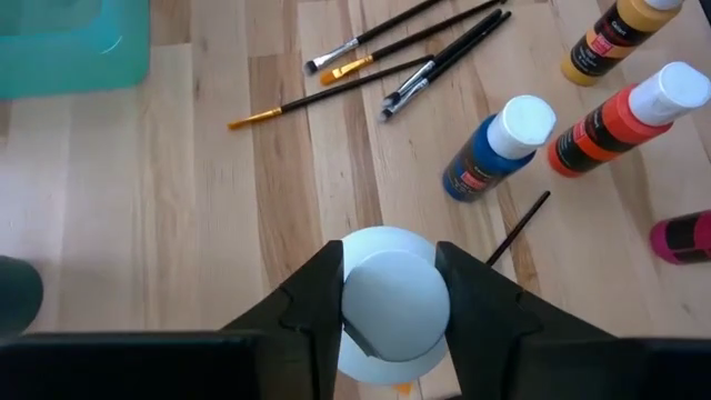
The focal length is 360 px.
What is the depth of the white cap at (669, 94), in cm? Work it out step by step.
True span ≈ 2.5 cm
Edges: (655, 74), (683, 114)
Apparent span = √((683 - 655)² + (114 - 74)²) = 49 px
Distance from the camera = focal length · true span / apparent span = 360 · 2.5 / 49 = 18.4 cm
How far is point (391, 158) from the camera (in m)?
0.275
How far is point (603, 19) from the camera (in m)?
0.251
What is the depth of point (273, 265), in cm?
25.1
